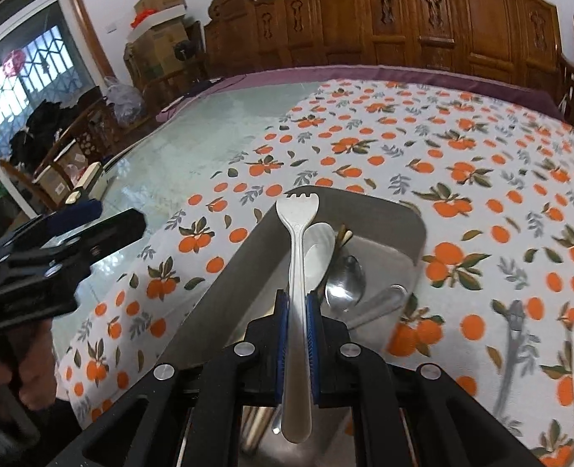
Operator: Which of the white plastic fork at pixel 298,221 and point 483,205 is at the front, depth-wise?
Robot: The white plastic fork at pixel 298,221.
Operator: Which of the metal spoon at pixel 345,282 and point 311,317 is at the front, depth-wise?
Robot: Point 311,317.
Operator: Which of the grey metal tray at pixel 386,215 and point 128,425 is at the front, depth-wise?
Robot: Point 128,425.
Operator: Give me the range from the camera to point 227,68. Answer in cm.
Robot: 149.5 centimetres from the camera.
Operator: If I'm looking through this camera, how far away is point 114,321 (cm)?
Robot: Maybe 24.8 centimetres.
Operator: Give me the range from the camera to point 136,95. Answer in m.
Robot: Maybe 1.414 metres.
